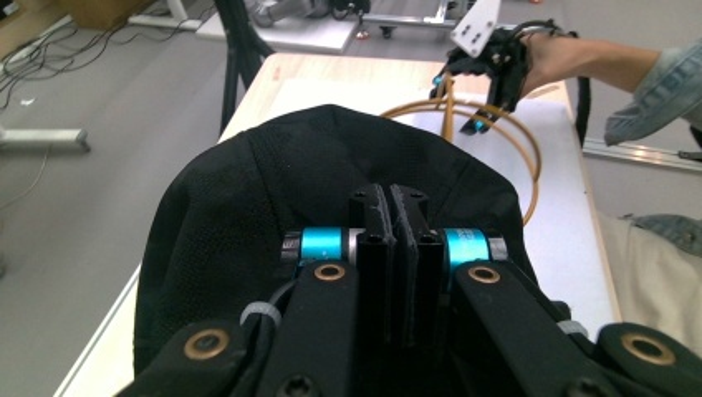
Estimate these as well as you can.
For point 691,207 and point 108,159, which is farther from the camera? point 108,159
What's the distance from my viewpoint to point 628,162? about 1.3 meters
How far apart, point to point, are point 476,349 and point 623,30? about 2.2 meters
